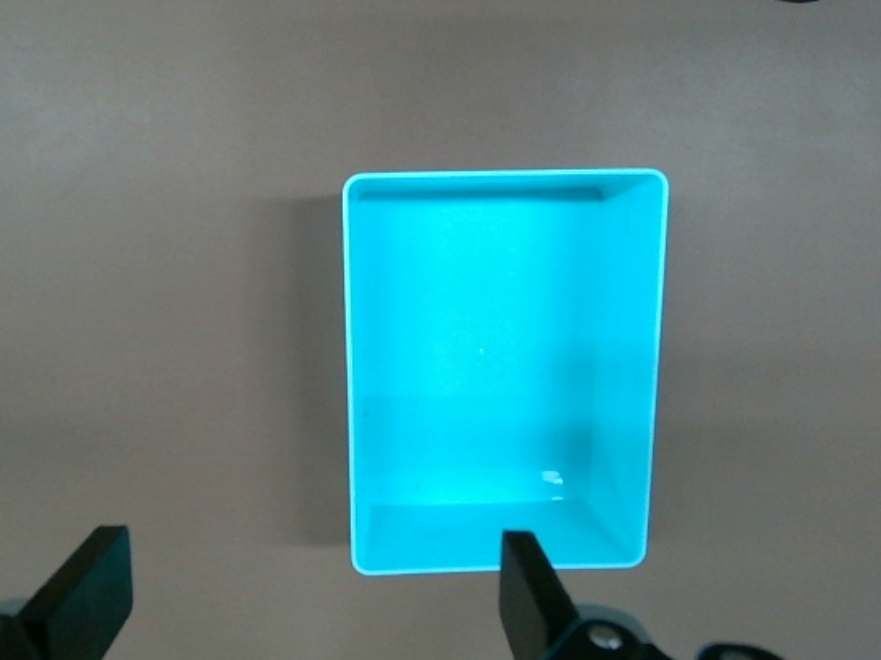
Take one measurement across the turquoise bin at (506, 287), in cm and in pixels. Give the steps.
Real size ≈ 25.1 cm
Edges: (348, 374), (656, 367)
Size in pixels = √((656 − 348)² + (374 − 367)²) = 308 px
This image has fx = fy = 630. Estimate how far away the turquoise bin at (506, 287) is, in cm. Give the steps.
Distance from the camera = focal length × real size ÷ size in pixels = 630 × 25.1 ÷ 308 = 51.3 cm
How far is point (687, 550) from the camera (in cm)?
59.4
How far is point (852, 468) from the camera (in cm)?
58.2
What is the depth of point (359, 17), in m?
0.519
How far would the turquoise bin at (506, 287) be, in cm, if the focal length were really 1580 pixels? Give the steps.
Distance from the camera = focal length × real size ÷ size in pixels = 1580 × 25.1 ÷ 308 = 128.8 cm
